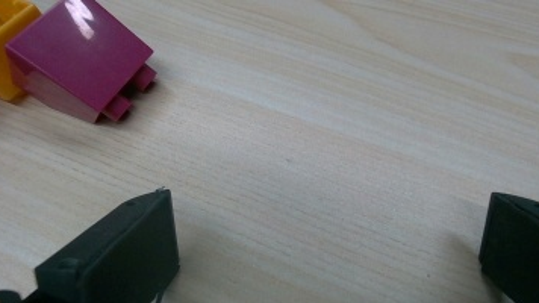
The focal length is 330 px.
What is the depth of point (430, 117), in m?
0.126
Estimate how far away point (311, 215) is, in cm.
10.7
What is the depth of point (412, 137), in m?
0.122
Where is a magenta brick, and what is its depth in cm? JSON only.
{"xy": [81, 64], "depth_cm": 10.6}
